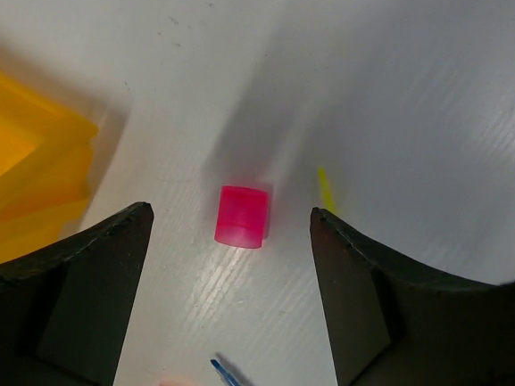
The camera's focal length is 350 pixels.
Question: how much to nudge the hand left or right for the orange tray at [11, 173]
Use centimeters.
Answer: 9.9 cm left

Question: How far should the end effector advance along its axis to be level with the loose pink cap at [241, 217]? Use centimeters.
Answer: 2.0 cm

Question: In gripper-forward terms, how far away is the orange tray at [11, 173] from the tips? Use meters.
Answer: 0.017 m

